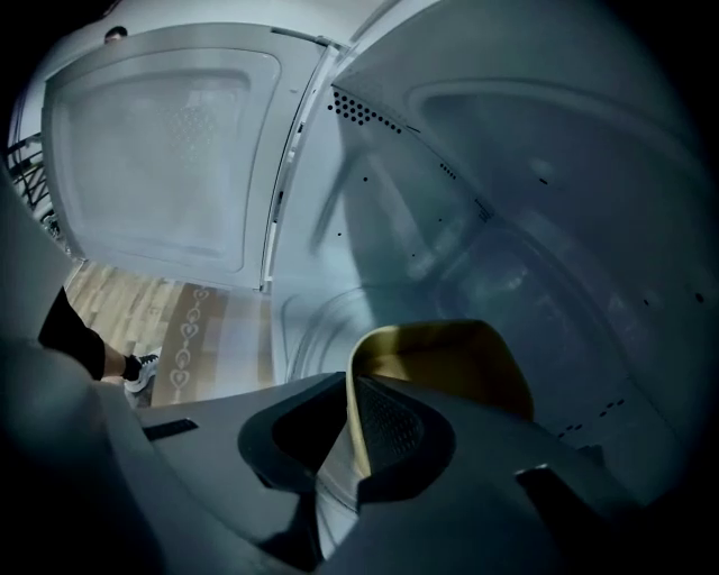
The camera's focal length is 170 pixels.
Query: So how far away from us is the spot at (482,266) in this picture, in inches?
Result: 8.8 in
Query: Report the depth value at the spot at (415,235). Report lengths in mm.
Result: 208 mm
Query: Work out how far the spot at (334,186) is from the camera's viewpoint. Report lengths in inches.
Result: 5.1 in
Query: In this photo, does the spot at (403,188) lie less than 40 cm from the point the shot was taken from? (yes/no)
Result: yes
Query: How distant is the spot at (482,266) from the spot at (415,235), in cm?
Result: 12.3 cm
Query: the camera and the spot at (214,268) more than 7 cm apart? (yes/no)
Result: yes
